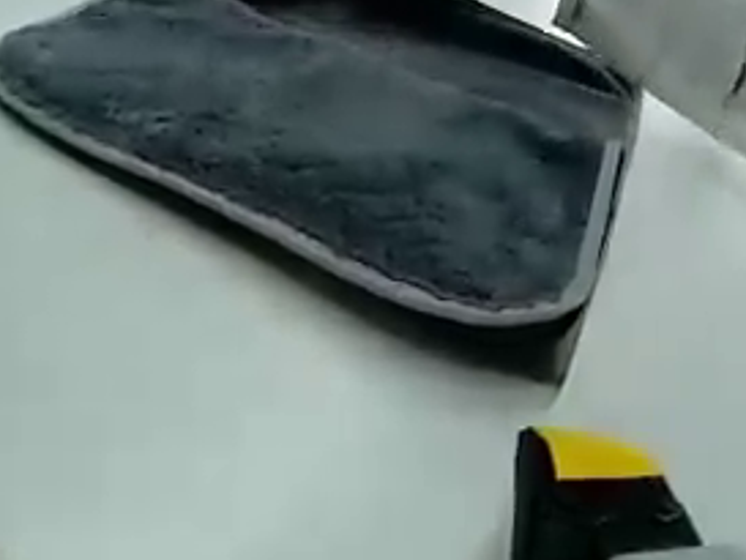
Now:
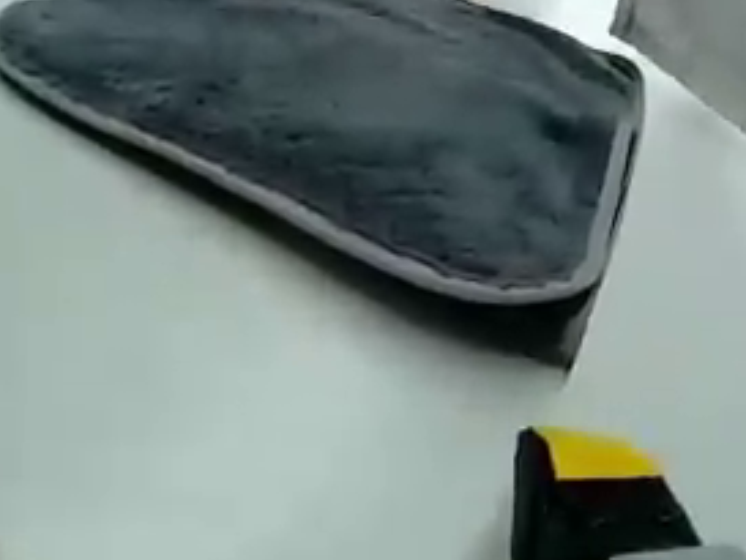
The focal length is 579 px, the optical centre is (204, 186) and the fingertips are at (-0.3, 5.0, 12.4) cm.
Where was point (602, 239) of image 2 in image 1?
[591, 257]
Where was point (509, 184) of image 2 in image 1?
[500, 206]
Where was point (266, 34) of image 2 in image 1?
[262, 61]
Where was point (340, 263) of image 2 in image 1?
[338, 289]
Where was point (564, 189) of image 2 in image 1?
[554, 210]
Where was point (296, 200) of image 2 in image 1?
[295, 228]
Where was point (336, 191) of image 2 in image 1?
[333, 218]
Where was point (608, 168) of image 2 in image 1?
[596, 186]
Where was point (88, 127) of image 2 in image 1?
[90, 156]
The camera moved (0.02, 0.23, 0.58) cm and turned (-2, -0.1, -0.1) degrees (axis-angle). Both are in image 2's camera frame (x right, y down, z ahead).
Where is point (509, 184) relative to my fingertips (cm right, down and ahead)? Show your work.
Match in image 1: (500, 206)
Lens distortion: too large to triangulate
Estimated depth: about 20.5 cm
Right of the camera: about 12.0 cm
Down from the camera: about -0.1 cm
Offset = (right, down, depth) - fingertips = (12.0, -0.1, 20.5) - (-0.3, 5.0, 12.4) = (12.3, -5.1, 8.1) cm
Is that point where the fingertips would close? no
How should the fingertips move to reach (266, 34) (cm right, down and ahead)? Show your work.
Match in image 1: (262, 61)
Lens distortion: small
Corrected for the turn = (262, 61) rotated by (2, 0.1, 0.1) degrees = (264, 40)
Parallax in y = 40 - 34 = 6 px, too small to triangulate
Estimated depth: about 30.8 cm
Right of the camera: about 3.4 cm
Down from the camera: about -8.3 cm
Offset = (right, down, depth) - fingertips = (3.4, -8.3, 30.8) - (-0.3, 5.0, 12.4) = (3.7, -13.3, 18.4) cm
Is that point where the fingertips would close? no
